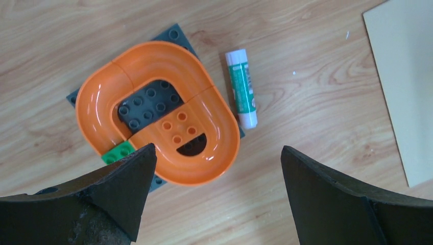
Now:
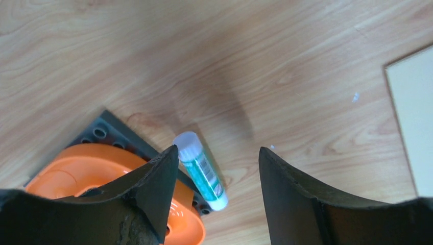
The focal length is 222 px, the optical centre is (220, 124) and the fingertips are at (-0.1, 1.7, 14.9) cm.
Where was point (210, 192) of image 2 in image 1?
[248, 102]
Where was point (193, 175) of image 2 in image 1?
[239, 79]
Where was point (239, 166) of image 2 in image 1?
[268, 92]
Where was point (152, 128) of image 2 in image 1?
[209, 46]
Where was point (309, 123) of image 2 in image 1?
[319, 53]
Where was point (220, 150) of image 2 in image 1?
[257, 72]
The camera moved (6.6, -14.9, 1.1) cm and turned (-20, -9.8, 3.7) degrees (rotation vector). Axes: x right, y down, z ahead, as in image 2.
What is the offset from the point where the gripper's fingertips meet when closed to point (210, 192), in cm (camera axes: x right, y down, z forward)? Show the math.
Match in image 1: (248, 102)
Lens distortion: small
Without the rotation = (248, 102) rotated by (20, 9.8, -3.7) degrees = (289, 11)
Disparity in y = 11 - 192 = -181 px
Pixels from centre = 11 - 124 = -113 px
Depth = (focal length × move down - pixels from centre × move ahead) / disparity = (222 × (-14.9) - (-113) × 1.1) / (-181) = (-3307.8 - (-124.3)) / (-181) = -3183.5 / (-181) = 17.6 cm
Right of the camera = (x - centre x) × depth / focal length = (210 - 220) × 17.6 / 222 = -0.8 cm
Down from the camera = (y - centre y) × depth / focal length = (192 - 124) × 17.6 / 222 = 5.4 cm
Offset = (right, down, depth) - fingertips = (-0.8, 5.4, 17.6) - (-0.1, 1.7, 14.9) = (-0.7, 3.7, 2.7) cm
Between the fingers? no
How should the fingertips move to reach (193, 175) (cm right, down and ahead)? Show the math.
Match in image 1: (239, 79)
Lens distortion: small
Without the rotation = (239, 79) rotated by (20, 9.8, -3.7) degrees = (278, -18)
Disparity in y = -18 - 175 = -193 px
Pixels from centre = -18 - 124 = -142 px
Depth = (focal length × move down - pixels from centre × move ahead) / disparity = (222 × (-14.9) - (-142) × 1.1) / (-193) = (-3307.8 - (-156.2)) / (-193) = -3151.6 / (-193) = 16.3 cm
Right of the camera = (x - centre x) × depth / focal length = (193 - 220) × 16.3 / 222 = -2.0 cm
Down from the camera = (y - centre y) × depth / focal length = (175 - 124) × 16.3 / 222 = 3.7 cm
Offset = (right, down, depth) - fingertips = (-2.0, 3.7, 16.3) - (-0.1, 1.7, 14.9) = (-1.9, 2.0, 1.4) cm
Between the fingers? no
